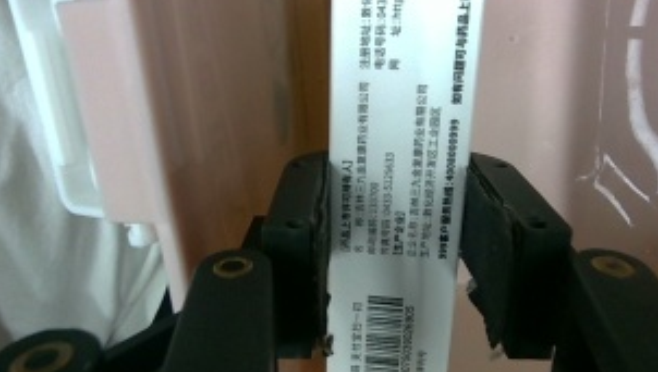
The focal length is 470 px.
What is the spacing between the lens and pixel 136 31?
61 mm

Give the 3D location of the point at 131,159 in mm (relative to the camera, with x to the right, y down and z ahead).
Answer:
(-27, -4, 67)

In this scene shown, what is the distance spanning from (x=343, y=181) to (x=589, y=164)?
0.432 feet

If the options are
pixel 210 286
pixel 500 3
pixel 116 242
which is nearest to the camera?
pixel 210 286

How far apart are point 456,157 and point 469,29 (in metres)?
0.024

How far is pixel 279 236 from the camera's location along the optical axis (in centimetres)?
7.4

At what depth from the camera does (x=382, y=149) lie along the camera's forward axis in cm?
8.9

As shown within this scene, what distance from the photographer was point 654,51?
0.162 metres

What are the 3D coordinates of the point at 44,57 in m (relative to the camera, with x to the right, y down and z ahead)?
(-0.052, -0.024, 0.088)

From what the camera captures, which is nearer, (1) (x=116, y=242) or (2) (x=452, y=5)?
(2) (x=452, y=5)

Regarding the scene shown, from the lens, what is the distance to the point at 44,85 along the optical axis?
90 mm

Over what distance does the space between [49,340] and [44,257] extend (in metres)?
0.191

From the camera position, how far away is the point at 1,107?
19.6 cm

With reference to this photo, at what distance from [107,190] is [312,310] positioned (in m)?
0.036

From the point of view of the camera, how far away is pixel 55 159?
94 mm

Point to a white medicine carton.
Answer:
[395,118]

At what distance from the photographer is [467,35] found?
80 millimetres

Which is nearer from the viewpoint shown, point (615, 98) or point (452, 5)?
point (452, 5)
